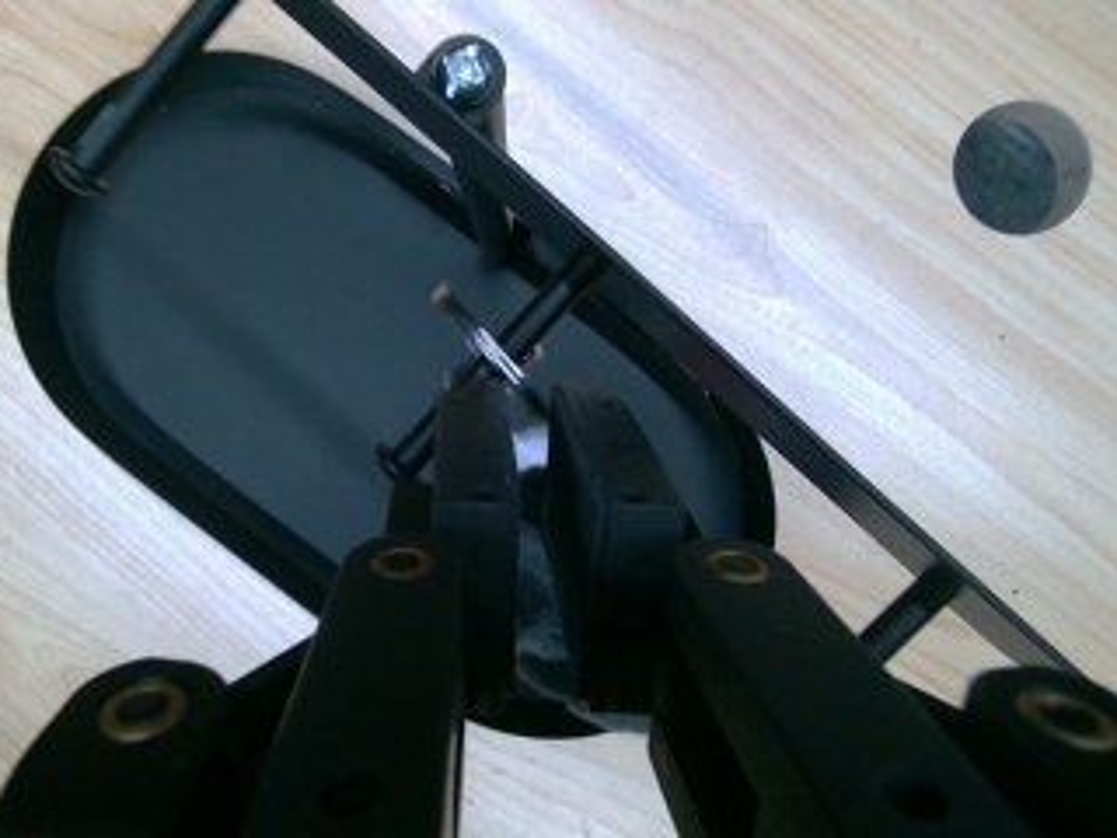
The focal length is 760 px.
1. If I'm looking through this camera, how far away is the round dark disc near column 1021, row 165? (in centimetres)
27.7 centimetres
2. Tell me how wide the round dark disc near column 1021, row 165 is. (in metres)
0.049 metres
